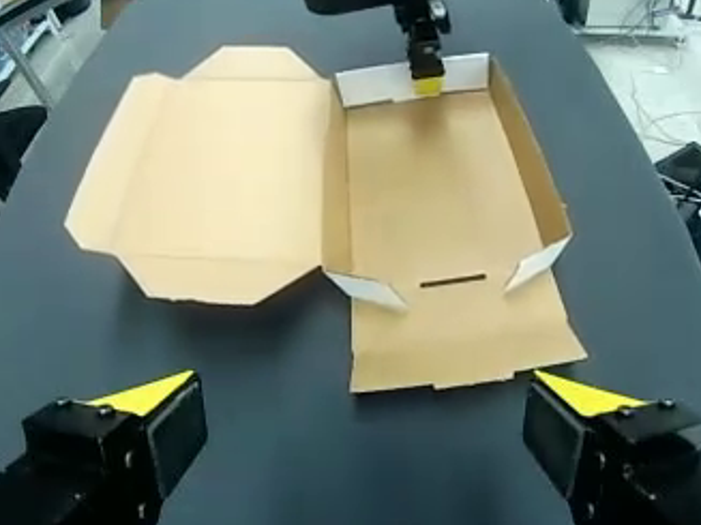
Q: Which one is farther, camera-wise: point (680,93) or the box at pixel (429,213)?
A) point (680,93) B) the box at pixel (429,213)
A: A) point (680,93)
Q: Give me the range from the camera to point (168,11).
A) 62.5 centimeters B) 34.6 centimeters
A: A) 62.5 centimeters
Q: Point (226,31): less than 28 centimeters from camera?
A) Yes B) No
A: B) No
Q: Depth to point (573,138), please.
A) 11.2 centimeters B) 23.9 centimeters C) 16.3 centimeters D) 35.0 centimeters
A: D) 35.0 centimeters
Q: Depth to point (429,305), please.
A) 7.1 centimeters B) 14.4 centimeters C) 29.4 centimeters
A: C) 29.4 centimeters
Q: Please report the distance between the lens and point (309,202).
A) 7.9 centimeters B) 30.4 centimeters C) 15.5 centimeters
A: B) 30.4 centimeters
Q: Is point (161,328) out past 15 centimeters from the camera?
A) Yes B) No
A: A) Yes
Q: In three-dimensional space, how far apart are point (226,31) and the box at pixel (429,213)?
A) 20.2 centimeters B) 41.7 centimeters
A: B) 41.7 centimeters
